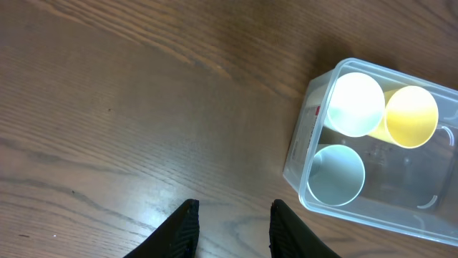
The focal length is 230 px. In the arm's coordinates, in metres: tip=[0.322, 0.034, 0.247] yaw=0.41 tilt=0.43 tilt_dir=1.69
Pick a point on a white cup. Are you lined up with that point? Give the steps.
White cup: at (338, 173)
Going straight down, the gripper lands at: (207, 144)
Offset right in the picture ~ 0.182 m
Offset up in the picture ~ -0.036 m
Picture right, in the arm's axes = (cos(yaw), sin(yaw)) = (cos(0.41), sin(0.41)) = (0.917, 0.399)
Picture up, in the arm's axes = (-sin(yaw), cos(yaw)) = (-0.399, 0.917)
Move = offset right * picture right + offset up * picture up = 0.182 * (0.917, 0.399) + (-0.036) * (-0.399, 0.917) = (0.181, 0.040) m
Goal = tip + move = (0.322, 0.034) + (0.181, 0.040) = (0.503, 0.074) m
Distance to move = sqrt(0.181**2 + 0.040**2) = 0.185 m
Lined up (within 0.02 m)? 0.185 >= 0.02, so no
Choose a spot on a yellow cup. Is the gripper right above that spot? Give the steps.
Yellow cup: at (406, 128)
Going straight down, the gripper lands at: (207, 144)
Offset right in the picture ~ 0.251 m
Offset up in the picture ~ 0.027 m
Picture right, in the arm's axes = (cos(yaw), sin(yaw)) = (cos(0.41), sin(0.41)) = (0.917, 0.399)
Picture up, in the arm's axes = (-sin(yaw), cos(yaw)) = (-0.399, 0.917)
Move = offset right * picture right + offset up * picture up = 0.251 * (0.917, 0.399) + 0.027 * (-0.399, 0.917) = (0.219, 0.125) m
Goal = tip + move = (0.322, 0.034) + (0.219, 0.125) = (0.541, 0.159) m
Distance to move = sqrt(0.219**2 + 0.125**2) = 0.252 m
Lined up (within 0.02 m)? 0.252 >= 0.02, so no
